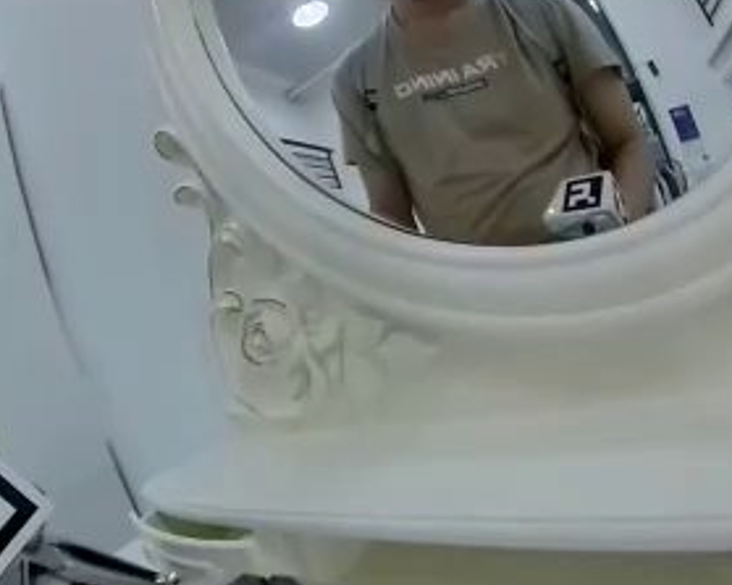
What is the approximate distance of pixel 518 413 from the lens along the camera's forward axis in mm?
245

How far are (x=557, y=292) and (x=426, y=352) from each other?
0.317 ft

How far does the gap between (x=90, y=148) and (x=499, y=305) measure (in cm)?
68.7

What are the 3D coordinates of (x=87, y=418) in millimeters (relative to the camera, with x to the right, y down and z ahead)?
(-640, 275, 737)

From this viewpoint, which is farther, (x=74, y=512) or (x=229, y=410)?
(x=74, y=512)

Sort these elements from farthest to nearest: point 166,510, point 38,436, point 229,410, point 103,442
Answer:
1. point 103,442
2. point 38,436
3. point 229,410
4. point 166,510

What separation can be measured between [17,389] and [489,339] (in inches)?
36.38

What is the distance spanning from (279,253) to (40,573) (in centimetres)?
28.1

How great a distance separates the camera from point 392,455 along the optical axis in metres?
0.243

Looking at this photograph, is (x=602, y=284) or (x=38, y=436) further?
(x=38, y=436)

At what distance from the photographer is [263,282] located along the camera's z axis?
33.9 centimetres

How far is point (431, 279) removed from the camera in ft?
0.820

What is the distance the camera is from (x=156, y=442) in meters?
0.626

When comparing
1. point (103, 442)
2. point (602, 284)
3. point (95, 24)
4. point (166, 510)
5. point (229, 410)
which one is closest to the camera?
point (602, 284)

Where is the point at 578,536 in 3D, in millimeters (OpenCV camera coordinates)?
(83, 84, 126)

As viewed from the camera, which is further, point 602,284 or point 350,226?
point 350,226

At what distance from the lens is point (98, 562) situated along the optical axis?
7.17 inches

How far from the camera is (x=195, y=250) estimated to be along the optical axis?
47.2cm

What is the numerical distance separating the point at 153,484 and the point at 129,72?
1.803 ft

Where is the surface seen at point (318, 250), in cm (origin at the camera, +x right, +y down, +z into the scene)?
(-3.3, -3.1, 28.9)

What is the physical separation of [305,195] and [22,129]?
0.948m

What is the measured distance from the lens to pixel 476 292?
0.237 m

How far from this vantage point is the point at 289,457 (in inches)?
11.10
